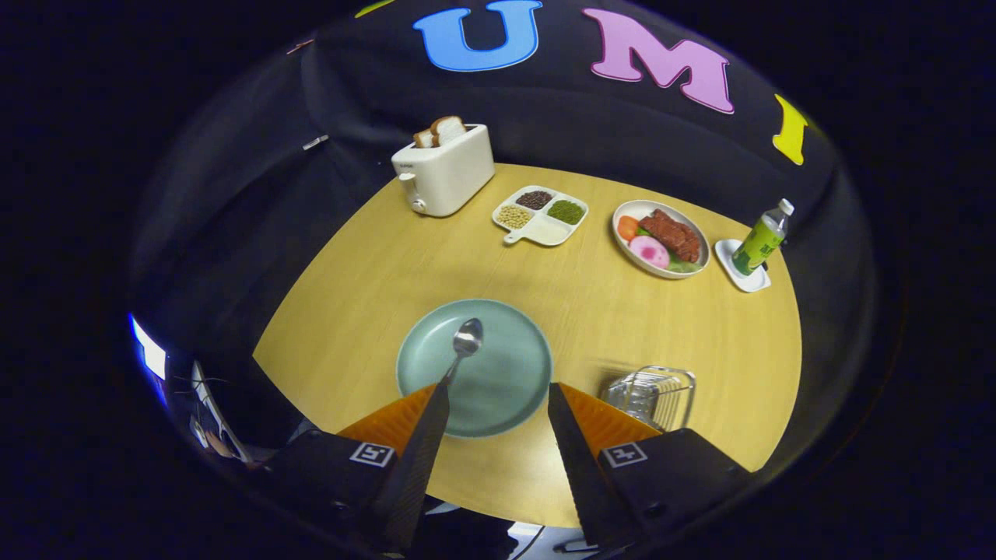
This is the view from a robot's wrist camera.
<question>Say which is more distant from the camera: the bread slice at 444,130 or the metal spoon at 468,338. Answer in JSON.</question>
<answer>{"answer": "bread slice"}</answer>
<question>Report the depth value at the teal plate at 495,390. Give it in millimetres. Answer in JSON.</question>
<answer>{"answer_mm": 293}</answer>
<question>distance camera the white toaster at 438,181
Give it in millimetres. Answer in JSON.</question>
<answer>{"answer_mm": 422}</answer>
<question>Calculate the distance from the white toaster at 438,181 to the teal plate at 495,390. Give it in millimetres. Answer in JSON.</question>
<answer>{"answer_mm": 409}</answer>
